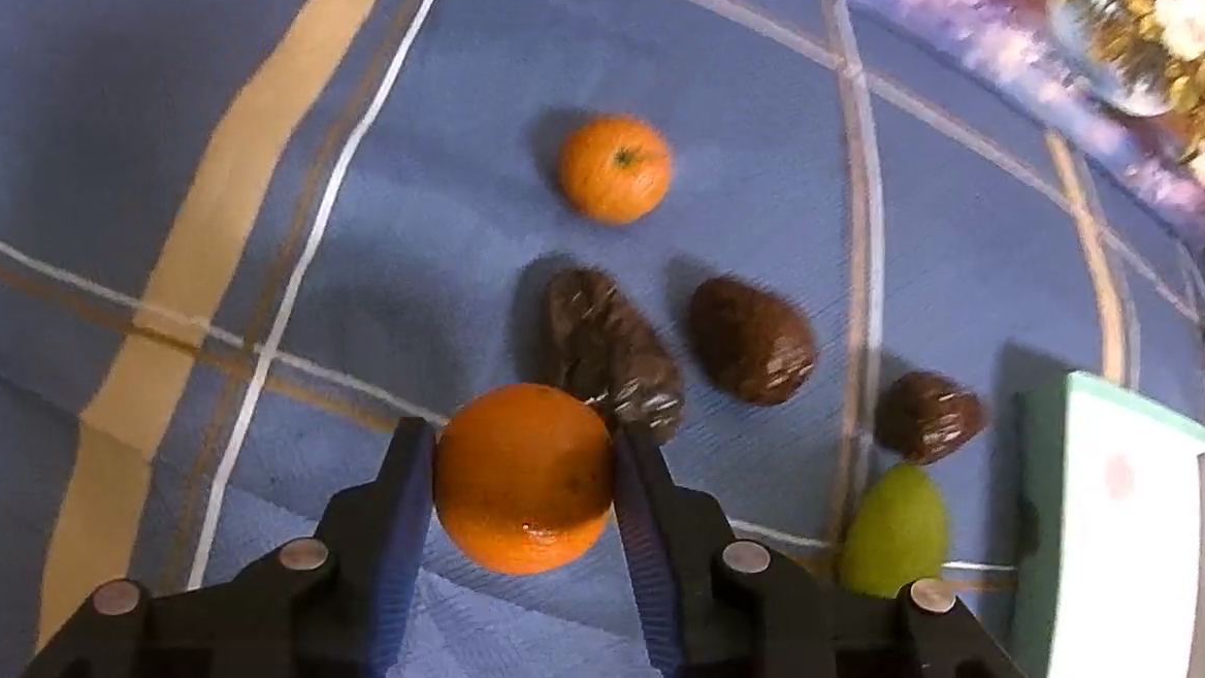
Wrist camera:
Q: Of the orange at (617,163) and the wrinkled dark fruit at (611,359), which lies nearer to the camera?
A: wrinkled dark fruit
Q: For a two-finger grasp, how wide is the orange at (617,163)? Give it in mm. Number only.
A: 35
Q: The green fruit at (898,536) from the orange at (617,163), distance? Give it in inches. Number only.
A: 5.7
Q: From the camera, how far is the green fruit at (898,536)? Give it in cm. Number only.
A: 15.0
